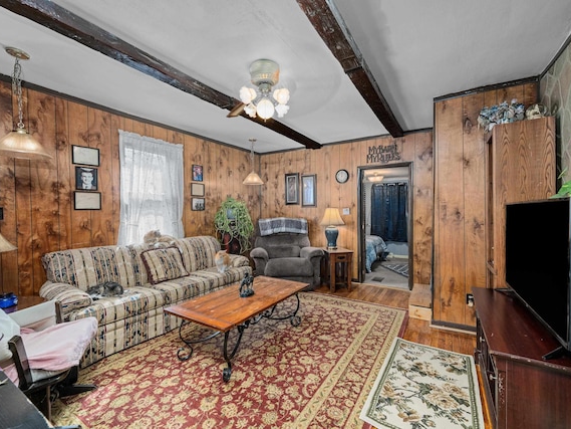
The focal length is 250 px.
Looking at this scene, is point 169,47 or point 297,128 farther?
point 297,128

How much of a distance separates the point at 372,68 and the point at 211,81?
59.4 inches

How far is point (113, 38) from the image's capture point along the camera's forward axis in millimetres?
1820

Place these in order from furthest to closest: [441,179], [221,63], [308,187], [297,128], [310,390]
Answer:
[308,187], [297,128], [441,179], [221,63], [310,390]

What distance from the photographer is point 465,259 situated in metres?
2.66

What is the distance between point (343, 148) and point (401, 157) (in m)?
1.03

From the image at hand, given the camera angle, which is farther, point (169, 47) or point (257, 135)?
point (257, 135)

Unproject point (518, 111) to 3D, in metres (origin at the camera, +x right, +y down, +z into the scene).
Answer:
(1.98, -0.88, 2.12)

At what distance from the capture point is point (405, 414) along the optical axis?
5.23 feet

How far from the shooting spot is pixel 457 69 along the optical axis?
2246 mm

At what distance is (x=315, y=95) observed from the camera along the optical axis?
276cm

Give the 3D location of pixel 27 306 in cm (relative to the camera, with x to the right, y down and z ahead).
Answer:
(-190, 68, 193)

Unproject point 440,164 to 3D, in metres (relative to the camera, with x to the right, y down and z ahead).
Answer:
(1.72, -0.55, 2.78)

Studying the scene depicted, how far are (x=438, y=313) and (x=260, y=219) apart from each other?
10.9ft

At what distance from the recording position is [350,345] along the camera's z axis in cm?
242

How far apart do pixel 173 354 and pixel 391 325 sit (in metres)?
2.27

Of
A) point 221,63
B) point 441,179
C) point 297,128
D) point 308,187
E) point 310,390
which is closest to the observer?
point 310,390

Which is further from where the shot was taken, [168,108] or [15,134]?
[168,108]

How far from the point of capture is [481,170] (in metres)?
2.56

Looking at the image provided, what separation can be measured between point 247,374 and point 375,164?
3.65 meters

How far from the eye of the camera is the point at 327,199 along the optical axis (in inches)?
190

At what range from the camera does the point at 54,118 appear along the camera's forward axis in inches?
108

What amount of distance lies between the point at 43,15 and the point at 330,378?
305cm
